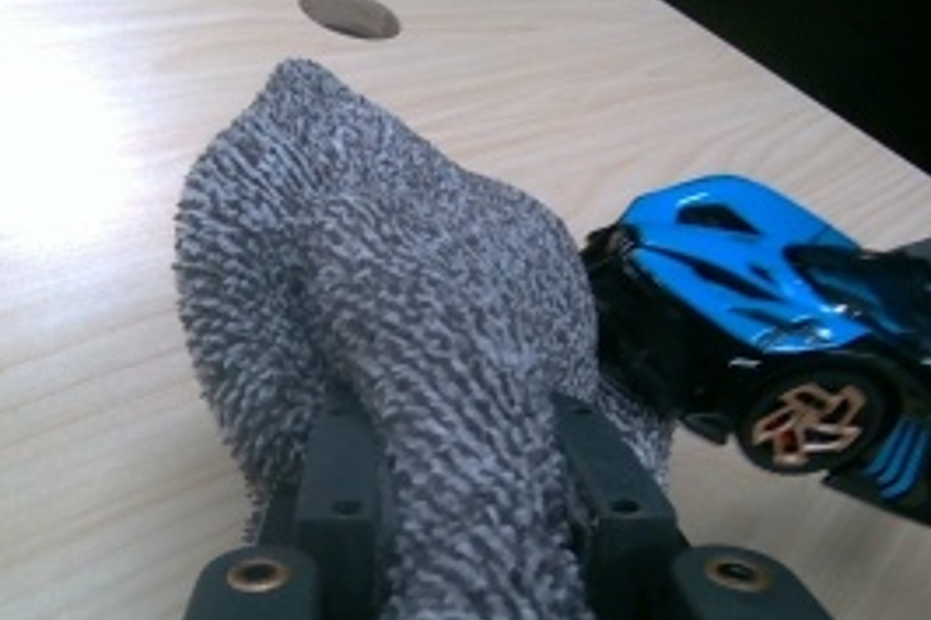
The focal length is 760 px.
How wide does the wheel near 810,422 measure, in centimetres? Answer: 2 centimetres
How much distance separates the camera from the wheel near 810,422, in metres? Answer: 0.12 metres
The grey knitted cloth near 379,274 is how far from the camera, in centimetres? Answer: 9 centimetres
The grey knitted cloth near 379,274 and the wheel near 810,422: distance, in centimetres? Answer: 8 centimetres
